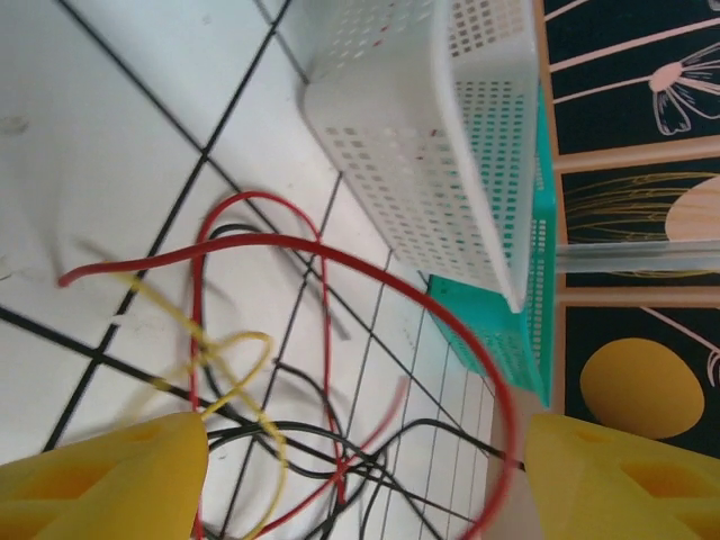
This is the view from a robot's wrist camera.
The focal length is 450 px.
1. What distance separates the surface at (x=32, y=150) from the surface at (x=116, y=312)? Use centimeters. Round it. Reply in plain English.
Straight-line distance, the surface at (x=32, y=150) to the surface at (x=116, y=312): 6 cm.
2. Need depth of the surface at (x=486, y=271) from the camera. Use centimeters. Round it. Reply in plain English.
The range from the camera to the surface at (x=486, y=271) is 33 cm.
3. What is the true 3D distance from the surface at (x=579, y=491) to the surface at (x=32, y=123)? Use centimeters. Round it. Reply in plain English.
The actual distance between the surface at (x=579, y=491) and the surface at (x=32, y=123) is close to 18 cm.
